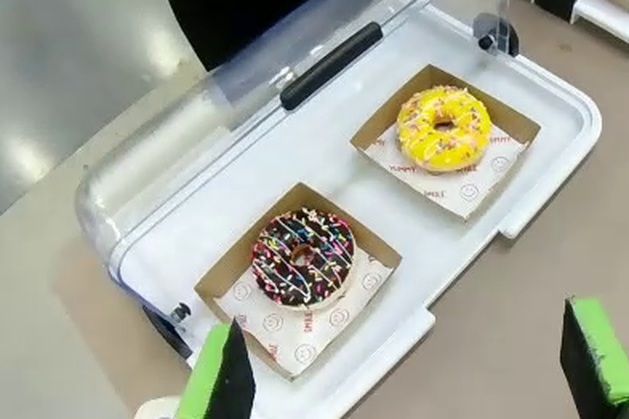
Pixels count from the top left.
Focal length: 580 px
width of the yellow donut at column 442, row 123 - 9 cm.
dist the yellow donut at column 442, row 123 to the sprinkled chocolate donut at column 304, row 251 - 20 cm.
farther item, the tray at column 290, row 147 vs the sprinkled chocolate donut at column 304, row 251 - The tray.
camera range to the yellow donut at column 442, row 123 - 59 cm.
